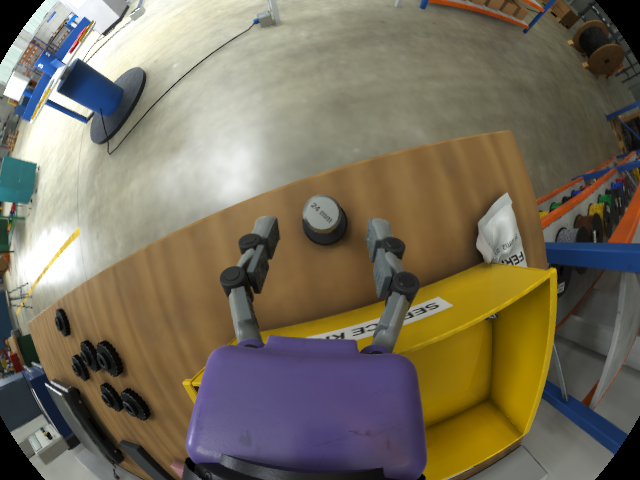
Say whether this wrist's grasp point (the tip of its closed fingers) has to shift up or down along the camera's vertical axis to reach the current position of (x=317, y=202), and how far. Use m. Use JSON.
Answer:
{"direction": "up", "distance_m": 0.022}

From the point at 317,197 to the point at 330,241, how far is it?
0.269 feet

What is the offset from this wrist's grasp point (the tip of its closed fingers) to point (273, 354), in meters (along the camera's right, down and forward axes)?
(-0.014, 0.033, -0.076)

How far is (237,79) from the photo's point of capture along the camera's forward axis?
3.614ft

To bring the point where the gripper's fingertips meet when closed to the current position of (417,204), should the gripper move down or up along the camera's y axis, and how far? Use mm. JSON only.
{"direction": "up", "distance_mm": 36}

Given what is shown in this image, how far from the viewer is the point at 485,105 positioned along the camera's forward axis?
102.6 cm

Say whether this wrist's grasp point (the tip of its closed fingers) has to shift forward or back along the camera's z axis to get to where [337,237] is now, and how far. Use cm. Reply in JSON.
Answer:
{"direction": "forward", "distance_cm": 7.9}

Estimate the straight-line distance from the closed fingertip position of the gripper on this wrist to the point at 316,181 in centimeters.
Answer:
10.5

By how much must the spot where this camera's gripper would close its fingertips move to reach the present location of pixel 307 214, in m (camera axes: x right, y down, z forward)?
(-0.009, -0.014, 0.003)

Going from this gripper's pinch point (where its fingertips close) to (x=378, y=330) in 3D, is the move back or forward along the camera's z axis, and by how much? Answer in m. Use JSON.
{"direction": "back", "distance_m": 0.052}

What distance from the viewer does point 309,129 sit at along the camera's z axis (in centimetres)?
108.0

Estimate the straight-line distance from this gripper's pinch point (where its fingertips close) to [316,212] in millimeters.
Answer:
16

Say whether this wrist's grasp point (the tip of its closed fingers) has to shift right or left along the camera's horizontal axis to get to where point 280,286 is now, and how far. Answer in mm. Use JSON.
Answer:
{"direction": "left", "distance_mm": 42}

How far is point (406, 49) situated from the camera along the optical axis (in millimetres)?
1050

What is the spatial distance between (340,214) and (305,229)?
0.268 ft

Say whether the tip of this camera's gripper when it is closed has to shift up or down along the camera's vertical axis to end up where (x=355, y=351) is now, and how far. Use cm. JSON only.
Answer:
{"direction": "down", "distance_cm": 3.4}

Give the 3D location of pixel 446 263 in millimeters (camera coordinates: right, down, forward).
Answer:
(138, 26, 212)

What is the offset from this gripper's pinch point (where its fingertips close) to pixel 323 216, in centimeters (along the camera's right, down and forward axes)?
(0.1, -1.3, 0.2)

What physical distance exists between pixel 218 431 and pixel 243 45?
1.903 m

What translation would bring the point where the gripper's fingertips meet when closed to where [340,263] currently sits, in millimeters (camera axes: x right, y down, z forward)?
(19, 25, 87)
